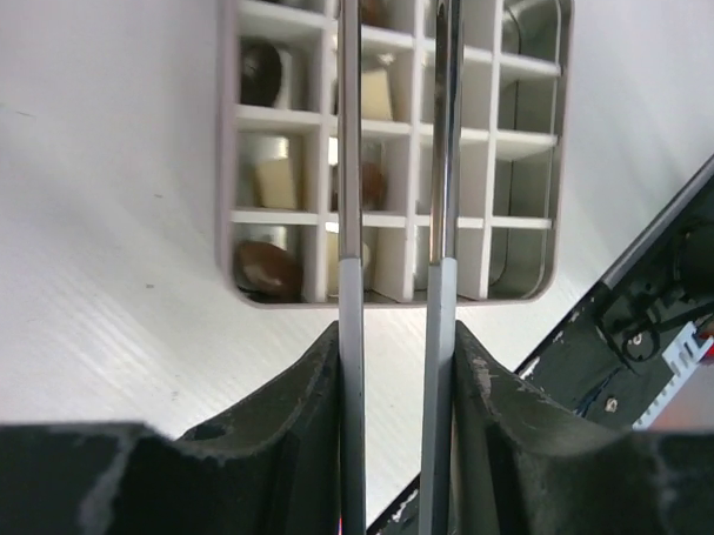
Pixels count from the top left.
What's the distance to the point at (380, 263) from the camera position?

~11 inches

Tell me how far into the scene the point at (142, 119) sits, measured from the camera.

~10 inches

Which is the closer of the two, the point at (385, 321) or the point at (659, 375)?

the point at (385, 321)

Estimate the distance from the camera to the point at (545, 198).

~11 inches

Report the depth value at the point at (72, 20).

~10 inches

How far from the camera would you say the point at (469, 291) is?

~11 inches

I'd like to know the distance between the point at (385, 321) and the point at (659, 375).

~10 inches

